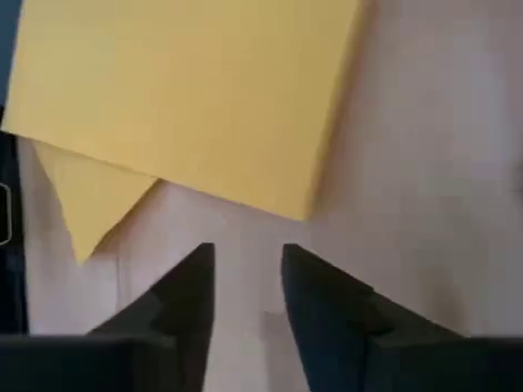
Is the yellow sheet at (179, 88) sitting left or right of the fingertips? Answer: left
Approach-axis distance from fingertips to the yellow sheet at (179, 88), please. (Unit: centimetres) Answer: 6.5 centimetres
